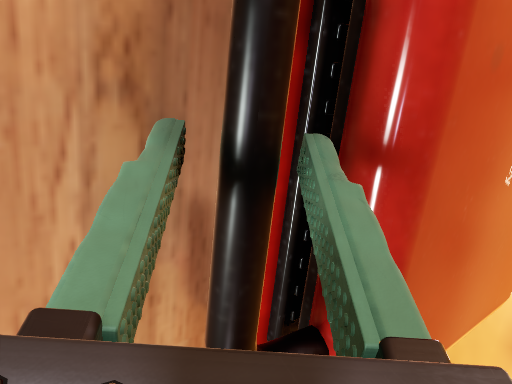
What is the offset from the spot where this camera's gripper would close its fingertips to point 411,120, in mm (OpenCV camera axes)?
(66, -9, -4)

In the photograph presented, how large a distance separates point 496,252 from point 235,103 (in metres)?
0.222

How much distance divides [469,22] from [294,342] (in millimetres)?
155

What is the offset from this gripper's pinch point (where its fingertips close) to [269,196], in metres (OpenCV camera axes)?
(0.010, 0.020, -0.018)

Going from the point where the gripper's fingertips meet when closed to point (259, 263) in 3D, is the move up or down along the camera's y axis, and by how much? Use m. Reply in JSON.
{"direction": "down", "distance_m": 0.045}

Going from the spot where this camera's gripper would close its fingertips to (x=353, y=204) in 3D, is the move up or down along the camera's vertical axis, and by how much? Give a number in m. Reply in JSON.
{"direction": "down", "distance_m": 0.022}

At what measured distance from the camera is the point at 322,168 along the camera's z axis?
14.0 cm

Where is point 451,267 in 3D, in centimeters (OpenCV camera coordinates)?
(10.5, 4.0, 22.6)

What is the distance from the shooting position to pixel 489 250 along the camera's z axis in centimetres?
26.1

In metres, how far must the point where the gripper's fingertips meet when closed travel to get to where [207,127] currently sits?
0.078

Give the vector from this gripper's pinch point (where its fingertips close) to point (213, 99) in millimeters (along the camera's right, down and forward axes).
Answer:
(-19, -34, 69)

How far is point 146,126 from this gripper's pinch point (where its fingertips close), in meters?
0.071

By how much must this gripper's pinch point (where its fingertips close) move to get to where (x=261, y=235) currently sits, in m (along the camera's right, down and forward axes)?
(0.007, 0.034, -0.014)

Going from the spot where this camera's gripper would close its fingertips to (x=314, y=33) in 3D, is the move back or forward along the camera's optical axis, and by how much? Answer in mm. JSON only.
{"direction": "forward", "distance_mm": 35}

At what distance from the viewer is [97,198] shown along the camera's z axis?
0.689 feet

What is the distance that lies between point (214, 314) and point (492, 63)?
0.510 ft

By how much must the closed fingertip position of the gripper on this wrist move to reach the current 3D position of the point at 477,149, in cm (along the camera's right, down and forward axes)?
(10.9, -0.1, 3.0)

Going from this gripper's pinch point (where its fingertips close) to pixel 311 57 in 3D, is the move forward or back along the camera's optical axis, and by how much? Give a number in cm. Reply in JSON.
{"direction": "forward", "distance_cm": 3.9}

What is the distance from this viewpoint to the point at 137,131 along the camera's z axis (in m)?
0.213

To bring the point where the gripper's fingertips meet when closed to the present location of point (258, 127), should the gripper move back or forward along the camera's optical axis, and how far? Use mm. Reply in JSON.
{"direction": "back", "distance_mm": 30}
